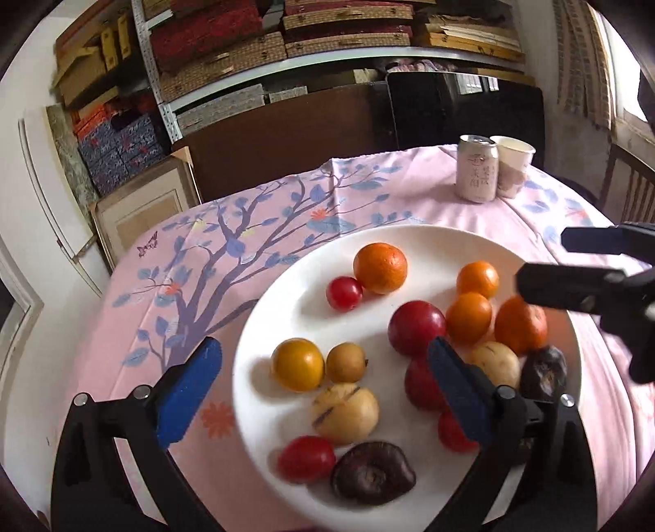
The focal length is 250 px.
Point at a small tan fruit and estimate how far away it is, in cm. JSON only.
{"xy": [345, 362], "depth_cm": 15.3}
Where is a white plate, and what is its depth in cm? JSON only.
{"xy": [261, 335], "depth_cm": 18.4}
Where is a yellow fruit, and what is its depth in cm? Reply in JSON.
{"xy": [299, 365], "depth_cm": 14.9}
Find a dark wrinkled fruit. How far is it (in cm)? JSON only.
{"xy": [371, 471], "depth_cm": 9.8}
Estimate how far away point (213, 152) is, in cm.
90.7
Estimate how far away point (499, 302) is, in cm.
18.0
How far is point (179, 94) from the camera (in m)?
0.72
